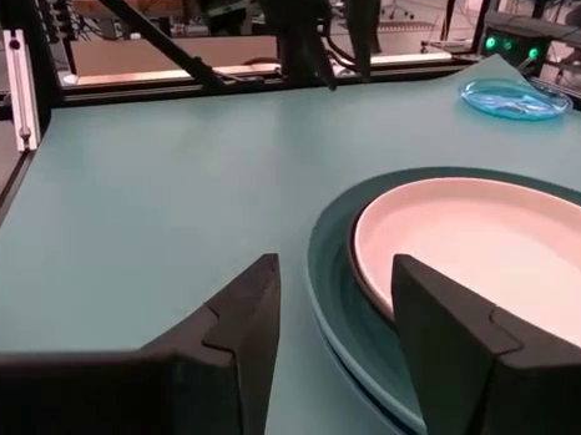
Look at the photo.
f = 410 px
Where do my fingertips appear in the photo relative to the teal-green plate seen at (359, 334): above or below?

above

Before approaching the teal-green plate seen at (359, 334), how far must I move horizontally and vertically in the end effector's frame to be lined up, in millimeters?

right: 21, down: 79

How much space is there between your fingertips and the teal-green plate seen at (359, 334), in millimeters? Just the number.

114

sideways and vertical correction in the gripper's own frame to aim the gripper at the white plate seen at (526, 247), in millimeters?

right: 163, down: 77

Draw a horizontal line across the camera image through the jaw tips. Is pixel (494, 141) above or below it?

above

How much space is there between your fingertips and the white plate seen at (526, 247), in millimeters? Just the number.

256

